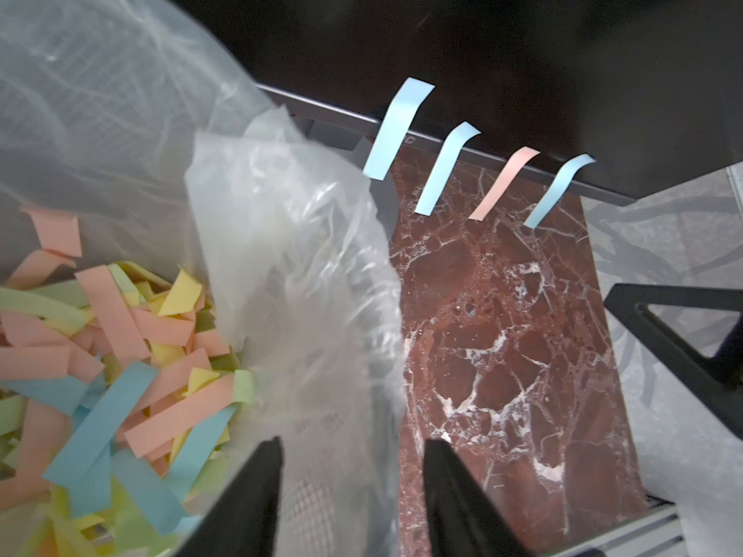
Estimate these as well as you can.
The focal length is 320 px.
sideways move needed to align with the note at column 465, row 131? In centimeters, please. right: 8.7 cm
